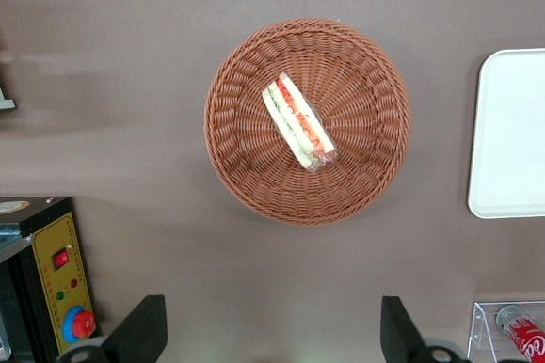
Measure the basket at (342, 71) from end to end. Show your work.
Actual span: about 29.0 cm
Endpoints: (307, 19), (307, 224)
Apparent span = 224 - 19 = 205 px
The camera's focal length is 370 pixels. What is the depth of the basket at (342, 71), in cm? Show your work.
Depth = focal length * actual span / apparent span = 370 * 29.0 / 205 = 52.3 cm
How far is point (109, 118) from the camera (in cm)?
57.0
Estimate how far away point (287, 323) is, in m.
0.677
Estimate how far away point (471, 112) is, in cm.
56.4
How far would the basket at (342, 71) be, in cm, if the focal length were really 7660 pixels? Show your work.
Depth = focal length * actual span / apparent span = 7660 * 29.0 / 205 = 1083.6 cm
